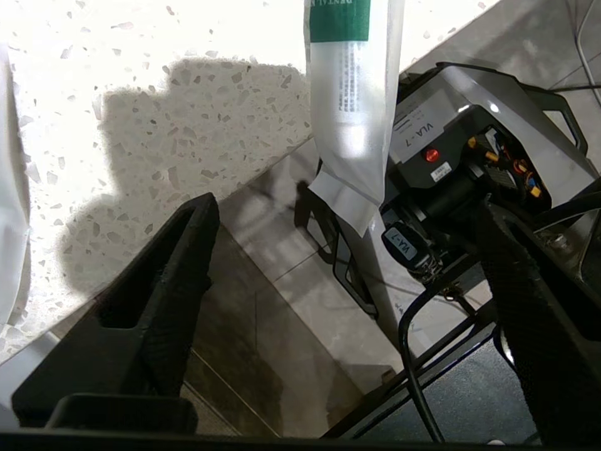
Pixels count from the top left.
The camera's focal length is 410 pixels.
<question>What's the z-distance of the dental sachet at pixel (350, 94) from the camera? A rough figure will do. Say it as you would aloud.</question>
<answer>Twelve centimetres</answer>
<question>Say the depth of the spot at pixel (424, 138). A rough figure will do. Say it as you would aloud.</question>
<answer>Eighty centimetres</answer>
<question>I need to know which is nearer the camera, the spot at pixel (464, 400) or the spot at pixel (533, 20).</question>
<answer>The spot at pixel (464, 400)</answer>
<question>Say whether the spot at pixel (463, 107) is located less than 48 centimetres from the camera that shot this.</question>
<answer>Nope</answer>
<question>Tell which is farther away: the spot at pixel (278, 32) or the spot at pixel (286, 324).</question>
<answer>The spot at pixel (286, 324)</answer>
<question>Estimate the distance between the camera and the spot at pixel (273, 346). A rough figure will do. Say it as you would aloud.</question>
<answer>One hundred twenty centimetres</answer>
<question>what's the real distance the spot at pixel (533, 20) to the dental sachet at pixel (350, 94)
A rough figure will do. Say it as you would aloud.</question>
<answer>One hundred fourteen centimetres</answer>
